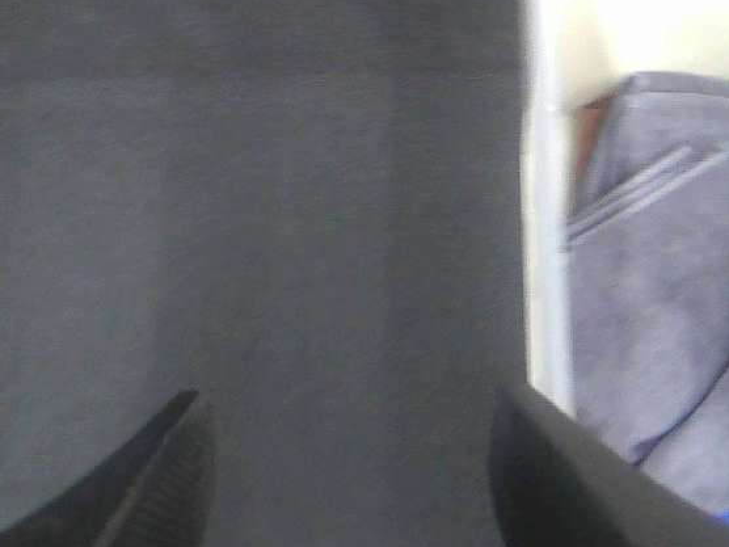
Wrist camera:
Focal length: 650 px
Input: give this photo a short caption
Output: gripper view over a dark surface
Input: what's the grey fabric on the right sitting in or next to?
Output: it's next to the dark flat surface, behind a pale, cream-coloured edge.
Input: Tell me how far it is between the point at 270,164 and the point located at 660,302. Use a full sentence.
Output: The Euclidean distance from the point at 270,164 to the point located at 660,302 measures 10.4 in.
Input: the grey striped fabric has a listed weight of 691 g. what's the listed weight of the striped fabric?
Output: it's listed at 691 g.
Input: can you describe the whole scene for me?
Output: most of the view is a plain dark grey surface, with two dark gripper fingers poking in from the bottom. on the right, past a pale edge, there's some grey fabric with a couple of lighter stripes. the picture is a bit blurry.
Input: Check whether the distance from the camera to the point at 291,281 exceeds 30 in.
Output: No
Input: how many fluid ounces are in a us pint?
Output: there are 16 us fluid ounces in a us pint.
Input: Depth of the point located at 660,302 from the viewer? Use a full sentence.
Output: The estimated depth of the point located at 660,302 from the camera is 15.5 in.
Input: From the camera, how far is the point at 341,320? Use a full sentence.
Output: From where the picture was taken, the point at 341,320 is about 17.0 in away.
